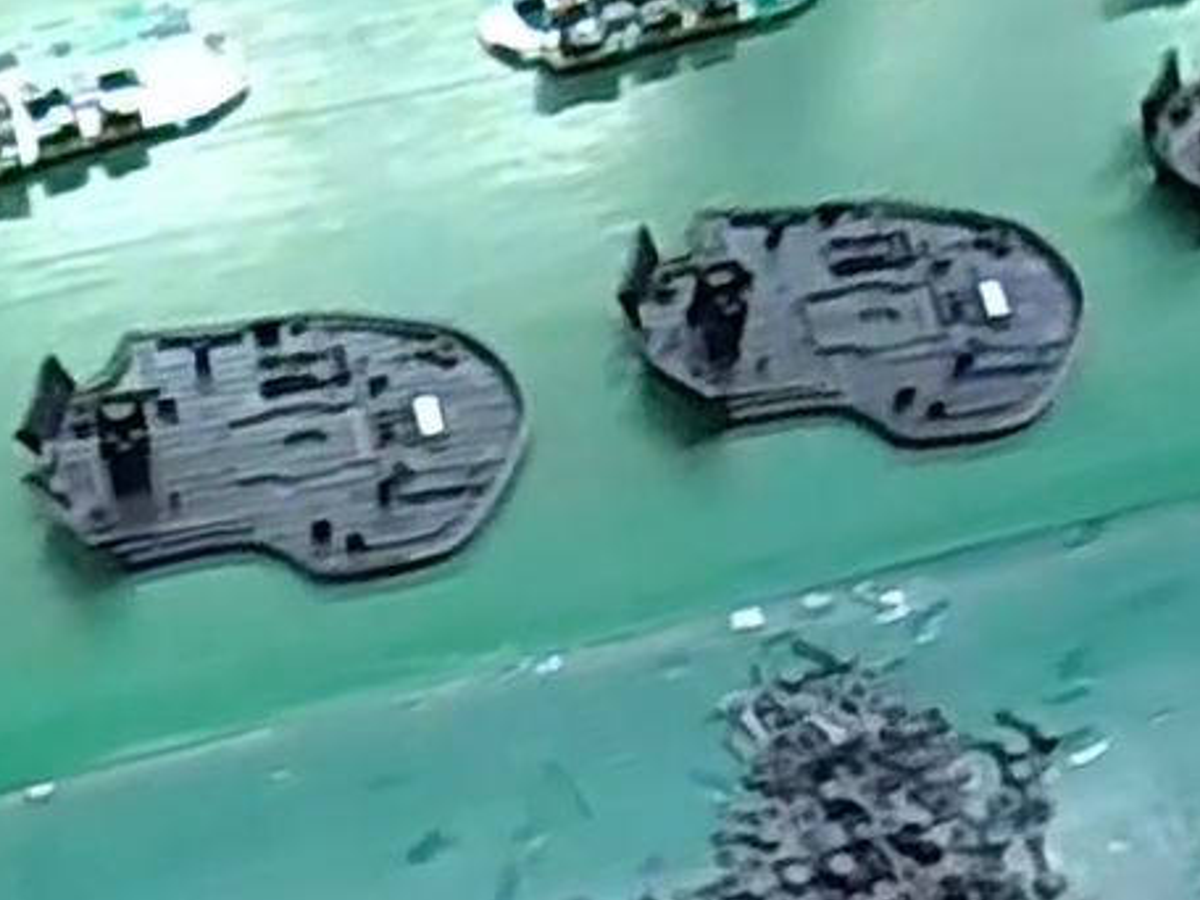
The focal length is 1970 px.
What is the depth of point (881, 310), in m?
0.486
